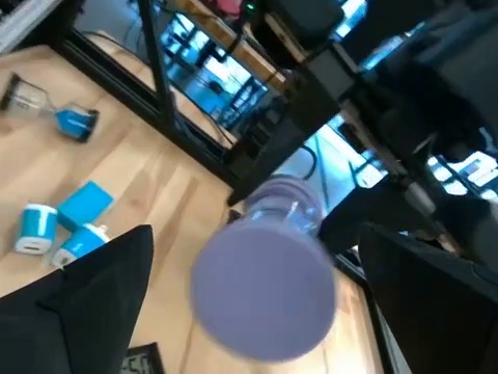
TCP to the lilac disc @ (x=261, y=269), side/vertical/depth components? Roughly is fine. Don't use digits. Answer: Two millimetres left; zero millimetres down; fifteen millimetres back.
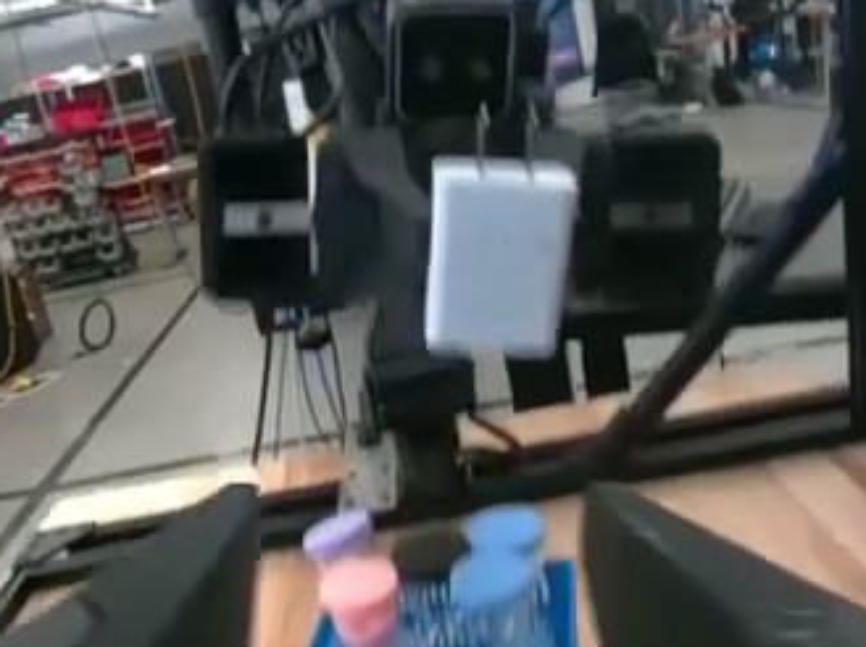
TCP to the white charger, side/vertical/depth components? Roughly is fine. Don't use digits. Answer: Twenty-nine millimetres right; twenty-one millimetres up; one hundred twenty-four millimetres forward.
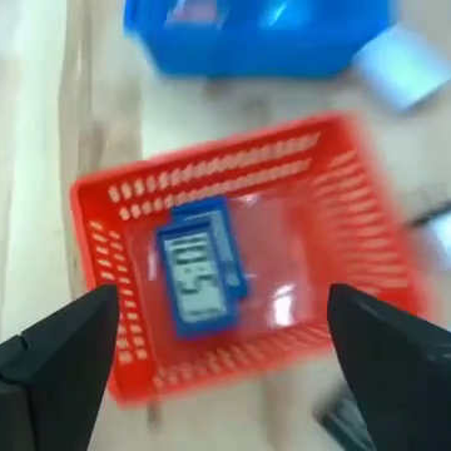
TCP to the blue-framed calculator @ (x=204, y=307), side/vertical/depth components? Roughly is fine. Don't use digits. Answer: Three millimetres left; fifty-five millimetres down; eighty-eight millimetres forward.
